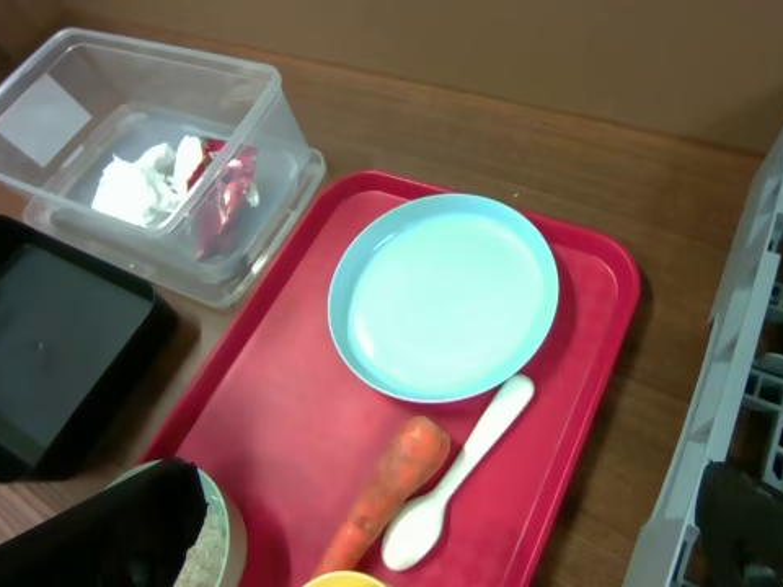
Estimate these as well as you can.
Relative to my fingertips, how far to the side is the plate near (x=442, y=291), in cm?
left 0.5
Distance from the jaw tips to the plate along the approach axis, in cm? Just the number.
32.4
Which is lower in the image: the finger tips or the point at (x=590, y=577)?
the point at (x=590, y=577)
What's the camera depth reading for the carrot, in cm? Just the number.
34.3
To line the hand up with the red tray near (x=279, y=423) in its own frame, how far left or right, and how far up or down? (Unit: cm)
left 13.2, down 19.3
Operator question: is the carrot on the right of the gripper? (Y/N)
N
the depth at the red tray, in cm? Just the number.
41.2
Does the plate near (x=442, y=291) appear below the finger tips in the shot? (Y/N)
N
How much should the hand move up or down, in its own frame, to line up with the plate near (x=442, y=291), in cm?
down 10.8
